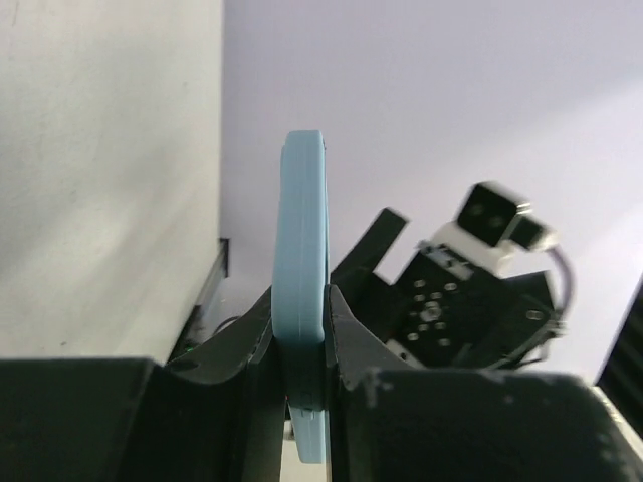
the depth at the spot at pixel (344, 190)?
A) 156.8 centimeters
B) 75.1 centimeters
B
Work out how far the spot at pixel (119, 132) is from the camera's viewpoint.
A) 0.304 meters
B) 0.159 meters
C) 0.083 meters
A
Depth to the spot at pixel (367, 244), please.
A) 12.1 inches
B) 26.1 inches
A
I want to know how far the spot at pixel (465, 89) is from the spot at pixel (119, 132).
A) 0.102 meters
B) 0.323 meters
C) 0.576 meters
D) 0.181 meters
C
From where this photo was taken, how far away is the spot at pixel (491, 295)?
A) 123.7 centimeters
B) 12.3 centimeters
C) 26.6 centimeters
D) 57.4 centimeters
C
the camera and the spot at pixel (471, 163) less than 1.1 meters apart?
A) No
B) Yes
B
